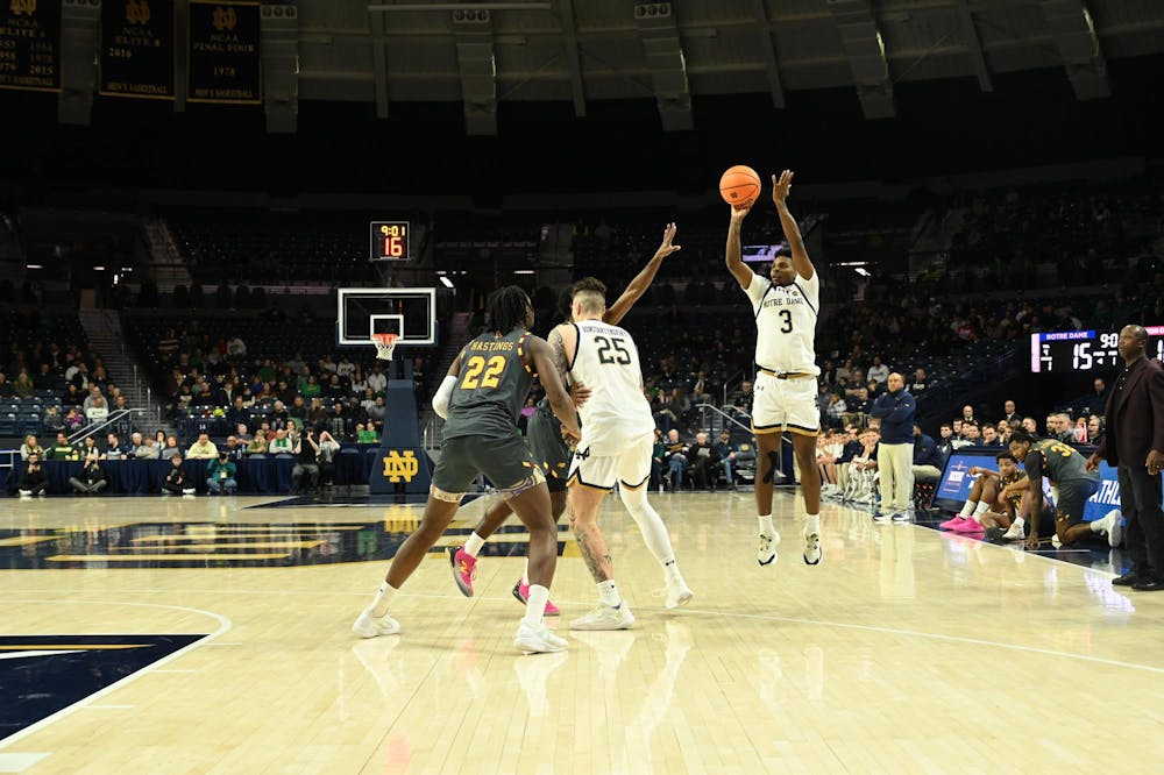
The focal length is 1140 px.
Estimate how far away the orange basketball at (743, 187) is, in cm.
809.4
